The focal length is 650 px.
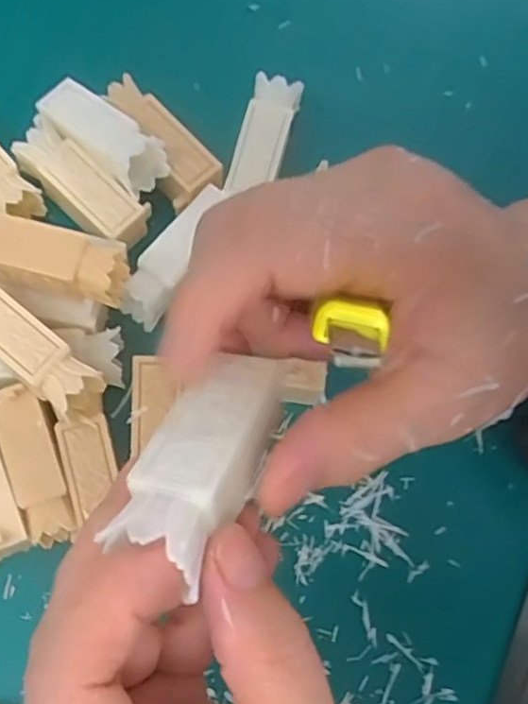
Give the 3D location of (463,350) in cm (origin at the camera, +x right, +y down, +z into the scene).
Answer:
(4.6, 0.2, 16.4)

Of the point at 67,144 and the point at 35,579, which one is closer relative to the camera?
the point at 35,579

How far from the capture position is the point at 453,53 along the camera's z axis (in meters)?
0.355

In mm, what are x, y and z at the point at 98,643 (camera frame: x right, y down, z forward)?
(-31, 55, 111)

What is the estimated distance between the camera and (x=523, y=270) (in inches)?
6.53

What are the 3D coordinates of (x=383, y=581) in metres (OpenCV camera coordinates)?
(0.046, 0.094, 0.251)

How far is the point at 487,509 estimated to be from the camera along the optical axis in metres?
0.268

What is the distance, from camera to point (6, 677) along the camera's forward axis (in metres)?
0.218

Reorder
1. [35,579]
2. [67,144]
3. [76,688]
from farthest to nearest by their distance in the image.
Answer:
[67,144] > [35,579] > [76,688]

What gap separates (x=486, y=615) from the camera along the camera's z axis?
0.251 m

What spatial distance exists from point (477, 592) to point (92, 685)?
0.190 m

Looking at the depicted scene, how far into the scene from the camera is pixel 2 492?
0.748ft

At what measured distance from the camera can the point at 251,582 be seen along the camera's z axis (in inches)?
5.12

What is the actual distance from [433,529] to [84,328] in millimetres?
162

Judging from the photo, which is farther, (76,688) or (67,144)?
(67,144)

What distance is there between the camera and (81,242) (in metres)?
0.246

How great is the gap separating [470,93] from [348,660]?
10.42 inches

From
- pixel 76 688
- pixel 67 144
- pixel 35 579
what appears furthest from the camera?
pixel 67 144

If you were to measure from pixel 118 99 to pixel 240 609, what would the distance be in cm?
24.0

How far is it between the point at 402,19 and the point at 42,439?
0.871 feet

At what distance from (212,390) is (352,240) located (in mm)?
45

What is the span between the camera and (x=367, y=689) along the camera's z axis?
23.3 cm
